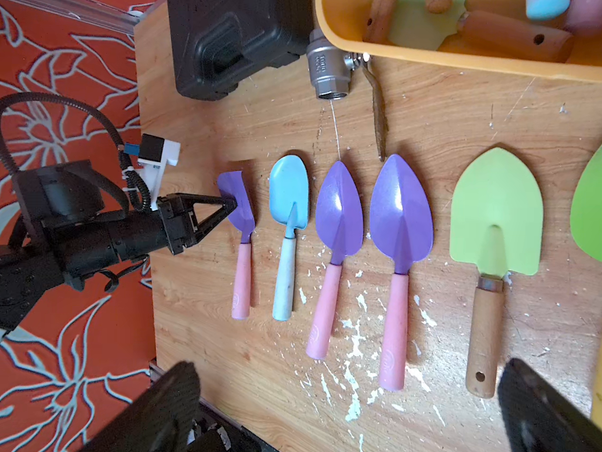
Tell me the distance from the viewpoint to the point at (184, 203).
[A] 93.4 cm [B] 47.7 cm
[B] 47.7 cm
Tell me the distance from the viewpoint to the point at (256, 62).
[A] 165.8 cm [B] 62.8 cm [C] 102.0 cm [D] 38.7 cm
[D] 38.7 cm
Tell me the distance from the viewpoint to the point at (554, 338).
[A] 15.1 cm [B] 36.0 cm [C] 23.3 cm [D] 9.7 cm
[C] 23.3 cm
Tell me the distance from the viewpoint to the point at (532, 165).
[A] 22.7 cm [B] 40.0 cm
[A] 22.7 cm
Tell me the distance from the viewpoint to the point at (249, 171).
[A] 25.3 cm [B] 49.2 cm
[B] 49.2 cm
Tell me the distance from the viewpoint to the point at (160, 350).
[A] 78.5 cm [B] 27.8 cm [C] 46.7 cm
[A] 78.5 cm
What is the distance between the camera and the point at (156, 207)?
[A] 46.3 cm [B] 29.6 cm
[A] 46.3 cm
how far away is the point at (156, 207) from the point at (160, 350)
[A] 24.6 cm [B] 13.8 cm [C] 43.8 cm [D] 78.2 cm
[C] 43.8 cm
